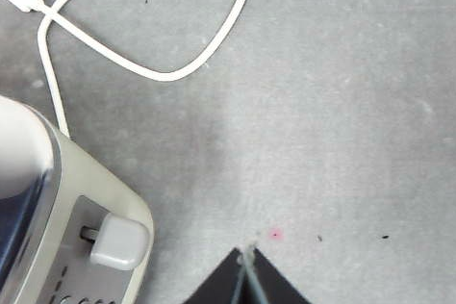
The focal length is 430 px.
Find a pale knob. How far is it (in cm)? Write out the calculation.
Location: (119, 240)
Edge pixels: (97, 236), (146, 251)
Span in the image = sqrt((146 - 97)^2 + (251 - 236)^2) = 51 px
True span: about 2.6 cm
Distance = focal length * true span / span in the image = 430 * 2.6 / 51 = 21.9 cm
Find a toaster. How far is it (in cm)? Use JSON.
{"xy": [14, 252], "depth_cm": 19.2}
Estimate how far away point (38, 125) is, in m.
0.211
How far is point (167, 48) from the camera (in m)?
0.427
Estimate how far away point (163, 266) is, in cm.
35.9
